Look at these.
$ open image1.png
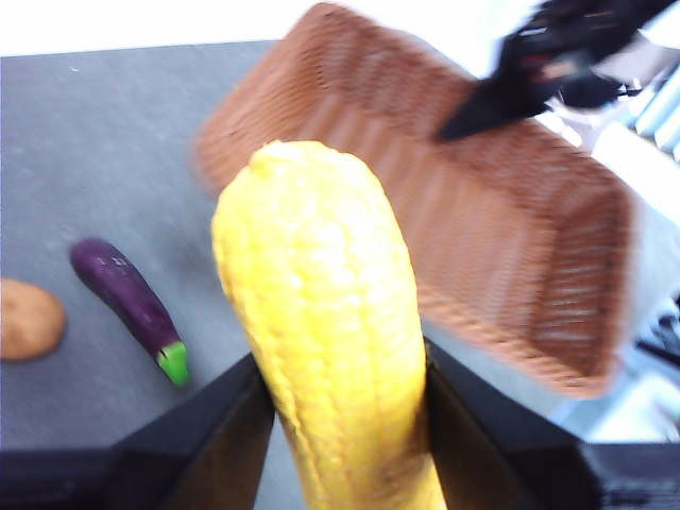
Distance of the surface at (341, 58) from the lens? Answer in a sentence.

The camera is 0.413 m from the surface at (341, 58).

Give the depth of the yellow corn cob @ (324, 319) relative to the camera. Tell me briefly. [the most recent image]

Somewhere near 0.087 m.

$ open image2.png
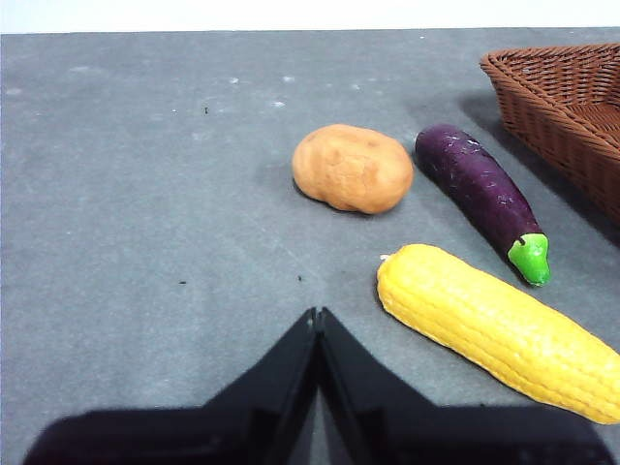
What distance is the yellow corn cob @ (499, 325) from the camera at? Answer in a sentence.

The camera is 0.210 m from the yellow corn cob @ (499, 325).

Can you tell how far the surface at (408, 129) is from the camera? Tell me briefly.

Depth: 0.448 m.

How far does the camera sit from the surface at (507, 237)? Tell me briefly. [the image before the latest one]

Roughly 0.408 m.

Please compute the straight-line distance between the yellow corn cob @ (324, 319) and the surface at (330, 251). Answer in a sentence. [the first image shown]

The distance is about 0.013 m.

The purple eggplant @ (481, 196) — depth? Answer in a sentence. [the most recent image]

That's 0.313 m.

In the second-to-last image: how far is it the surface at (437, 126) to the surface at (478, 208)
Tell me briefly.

About 0.079 m.

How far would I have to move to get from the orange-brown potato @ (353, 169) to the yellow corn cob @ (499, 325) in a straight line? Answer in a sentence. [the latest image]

It's about 0.140 m.

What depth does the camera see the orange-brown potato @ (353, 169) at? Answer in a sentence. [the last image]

Its depth is about 0.300 m.

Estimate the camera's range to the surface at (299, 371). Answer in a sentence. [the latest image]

It's about 0.094 m away.

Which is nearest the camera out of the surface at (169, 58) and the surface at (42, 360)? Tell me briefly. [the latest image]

the surface at (42, 360)

